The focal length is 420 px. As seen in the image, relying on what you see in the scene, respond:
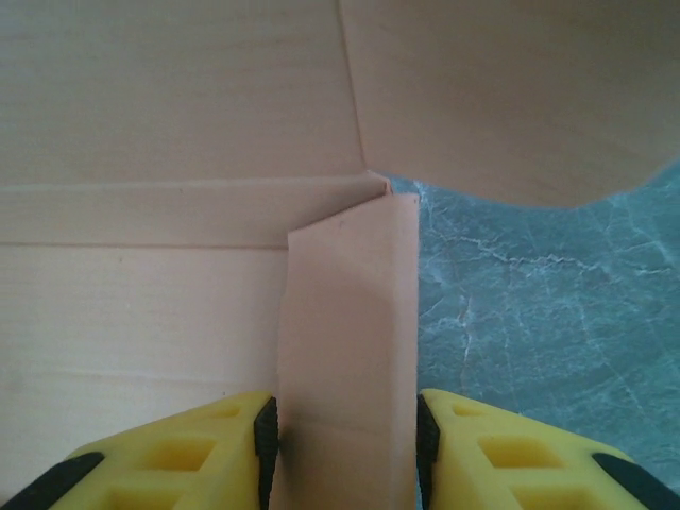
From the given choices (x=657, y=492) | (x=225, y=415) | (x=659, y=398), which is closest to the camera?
(x=657, y=492)

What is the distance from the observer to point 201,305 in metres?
0.138

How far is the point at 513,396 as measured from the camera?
129 mm

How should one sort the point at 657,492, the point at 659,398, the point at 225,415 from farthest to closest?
the point at 659,398 > the point at 225,415 > the point at 657,492

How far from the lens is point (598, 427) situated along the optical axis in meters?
0.126

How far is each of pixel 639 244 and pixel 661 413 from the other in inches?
2.11

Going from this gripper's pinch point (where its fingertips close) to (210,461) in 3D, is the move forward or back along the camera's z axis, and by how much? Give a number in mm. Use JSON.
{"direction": "back", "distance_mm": 32}

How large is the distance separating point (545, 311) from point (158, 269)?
13.0 centimetres

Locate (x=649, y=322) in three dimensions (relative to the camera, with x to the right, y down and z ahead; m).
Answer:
(0.099, 0.023, 0.133)

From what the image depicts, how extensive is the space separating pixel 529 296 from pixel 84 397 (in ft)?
0.503

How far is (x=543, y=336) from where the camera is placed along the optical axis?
0.436ft

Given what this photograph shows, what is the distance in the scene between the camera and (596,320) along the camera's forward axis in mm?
133

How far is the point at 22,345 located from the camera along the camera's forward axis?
145mm

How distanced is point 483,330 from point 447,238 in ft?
0.106

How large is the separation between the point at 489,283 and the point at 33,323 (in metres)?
0.158

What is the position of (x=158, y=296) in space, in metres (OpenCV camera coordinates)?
(-0.063, 0.015, 0.140)

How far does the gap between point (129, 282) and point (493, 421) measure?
0.407ft

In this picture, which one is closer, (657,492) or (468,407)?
(657,492)

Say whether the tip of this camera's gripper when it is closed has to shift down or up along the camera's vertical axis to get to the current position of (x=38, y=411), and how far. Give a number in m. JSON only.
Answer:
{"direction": "down", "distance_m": 0.020}

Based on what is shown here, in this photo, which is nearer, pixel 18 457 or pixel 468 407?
pixel 468 407

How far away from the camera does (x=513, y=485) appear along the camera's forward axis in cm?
5.6

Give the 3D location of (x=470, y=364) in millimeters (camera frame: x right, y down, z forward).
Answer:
(40, 36, 131)

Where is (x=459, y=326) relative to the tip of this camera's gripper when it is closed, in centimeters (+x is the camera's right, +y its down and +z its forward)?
(3.7, -1.1, 4.1)

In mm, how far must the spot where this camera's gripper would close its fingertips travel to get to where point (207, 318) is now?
64

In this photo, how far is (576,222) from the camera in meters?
0.141

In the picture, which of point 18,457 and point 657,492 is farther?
point 18,457

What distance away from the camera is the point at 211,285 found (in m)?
0.139
